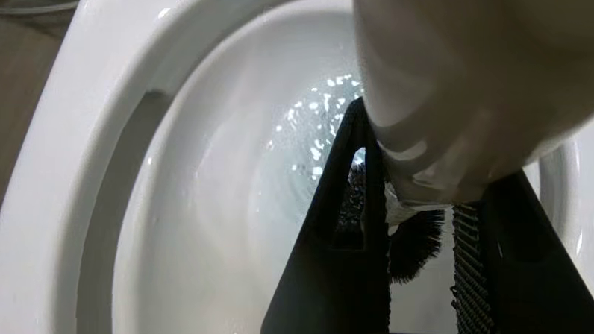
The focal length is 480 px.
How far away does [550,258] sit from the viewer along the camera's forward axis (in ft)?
0.257

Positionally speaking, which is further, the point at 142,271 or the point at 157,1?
the point at 142,271

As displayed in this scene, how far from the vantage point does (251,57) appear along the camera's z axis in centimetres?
36.9

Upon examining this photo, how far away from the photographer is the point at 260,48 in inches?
14.42

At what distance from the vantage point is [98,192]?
327 mm

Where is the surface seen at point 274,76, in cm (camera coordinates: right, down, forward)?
(-1.7, -7.4, 39.1)

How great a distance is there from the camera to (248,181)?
16.82 inches

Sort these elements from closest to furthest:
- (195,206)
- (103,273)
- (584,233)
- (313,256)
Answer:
1. (313,256)
2. (584,233)
3. (103,273)
4. (195,206)

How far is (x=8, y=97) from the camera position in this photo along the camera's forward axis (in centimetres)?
71.1

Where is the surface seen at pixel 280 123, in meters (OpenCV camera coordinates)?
(-0.013, -0.038, 0.422)

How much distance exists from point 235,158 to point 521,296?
1.166 ft

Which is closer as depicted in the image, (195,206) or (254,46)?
(254,46)

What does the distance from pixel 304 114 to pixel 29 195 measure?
210 millimetres

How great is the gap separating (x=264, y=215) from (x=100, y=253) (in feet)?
0.452

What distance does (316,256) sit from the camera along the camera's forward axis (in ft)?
0.272

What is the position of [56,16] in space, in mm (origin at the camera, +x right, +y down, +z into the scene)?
(-216, -137, 461)

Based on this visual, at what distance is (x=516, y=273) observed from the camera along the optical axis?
3.00 inches

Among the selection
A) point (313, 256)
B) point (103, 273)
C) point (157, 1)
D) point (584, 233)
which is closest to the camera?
point (313, 256)

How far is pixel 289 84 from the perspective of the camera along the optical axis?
0.403 meters

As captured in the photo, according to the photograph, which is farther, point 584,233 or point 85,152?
point 85,152

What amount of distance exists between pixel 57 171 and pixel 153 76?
0.261ft

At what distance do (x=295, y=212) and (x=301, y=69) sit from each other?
0.422 feet
